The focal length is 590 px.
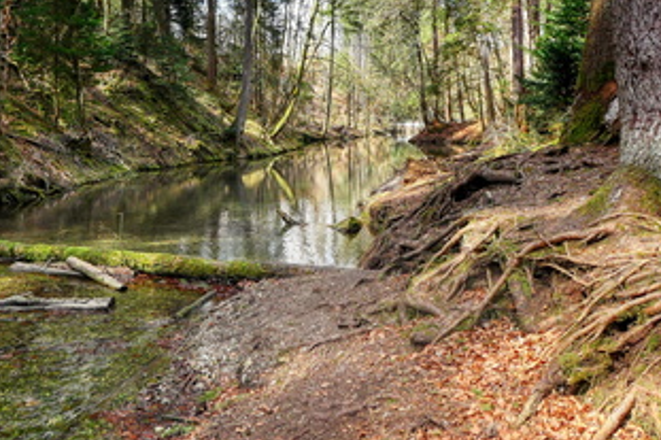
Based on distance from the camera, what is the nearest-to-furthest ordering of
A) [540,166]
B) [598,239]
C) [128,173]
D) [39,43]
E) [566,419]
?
[566,419] < [598,239] < [540,166] < [39,43] < [128,173]

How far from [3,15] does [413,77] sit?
1538 inches

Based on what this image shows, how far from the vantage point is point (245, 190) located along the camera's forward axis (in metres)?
20.0

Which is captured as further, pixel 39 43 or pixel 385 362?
pixel 39 43

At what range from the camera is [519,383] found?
12.6 feet

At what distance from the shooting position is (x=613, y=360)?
3.57m

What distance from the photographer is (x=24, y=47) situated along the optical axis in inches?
727

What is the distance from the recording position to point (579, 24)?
14491 millimetres

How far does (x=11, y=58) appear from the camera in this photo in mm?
19330

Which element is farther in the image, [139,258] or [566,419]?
[139,258]

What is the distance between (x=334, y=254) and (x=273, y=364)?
19.4 ft

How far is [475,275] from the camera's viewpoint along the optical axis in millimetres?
5366

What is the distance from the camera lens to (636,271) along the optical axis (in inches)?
153

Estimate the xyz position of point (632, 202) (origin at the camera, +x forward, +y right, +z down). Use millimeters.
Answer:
(4575, 2110, -171)

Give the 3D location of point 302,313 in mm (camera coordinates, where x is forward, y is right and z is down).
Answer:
(6337, -353, 926)

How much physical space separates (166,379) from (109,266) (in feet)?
13.0

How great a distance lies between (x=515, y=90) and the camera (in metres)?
24.6

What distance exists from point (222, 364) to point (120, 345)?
1.29 meters

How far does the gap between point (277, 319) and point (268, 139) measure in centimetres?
3144

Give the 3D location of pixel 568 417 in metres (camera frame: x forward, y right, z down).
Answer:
(3.43, 1.19, 0.99)

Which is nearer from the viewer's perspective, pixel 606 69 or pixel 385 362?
pixel 385 362

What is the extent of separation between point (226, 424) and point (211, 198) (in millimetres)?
13853

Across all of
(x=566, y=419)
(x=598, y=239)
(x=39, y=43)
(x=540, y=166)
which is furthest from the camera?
(x=39, y=43)
